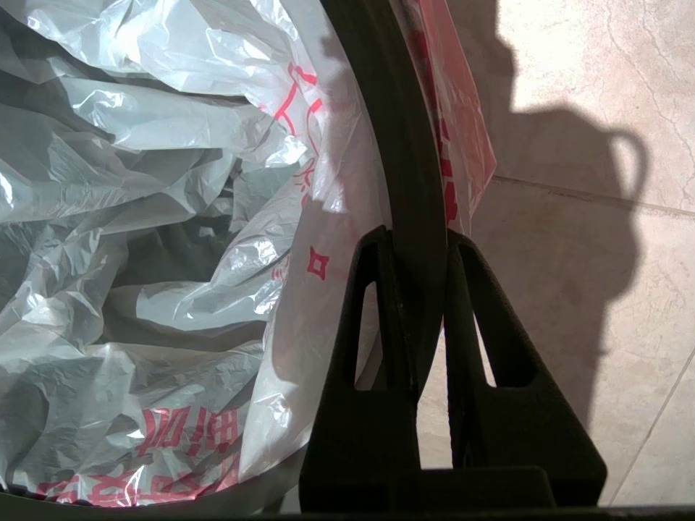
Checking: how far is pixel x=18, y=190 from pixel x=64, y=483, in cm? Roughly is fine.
About 11 centimetres apart.

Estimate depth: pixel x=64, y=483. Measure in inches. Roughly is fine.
Somewhere near 7 inches.

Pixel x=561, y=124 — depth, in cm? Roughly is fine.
Depth: 34 centimetres.

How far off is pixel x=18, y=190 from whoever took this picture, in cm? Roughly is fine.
18 centimetres or so.

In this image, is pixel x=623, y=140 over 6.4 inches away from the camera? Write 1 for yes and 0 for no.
1

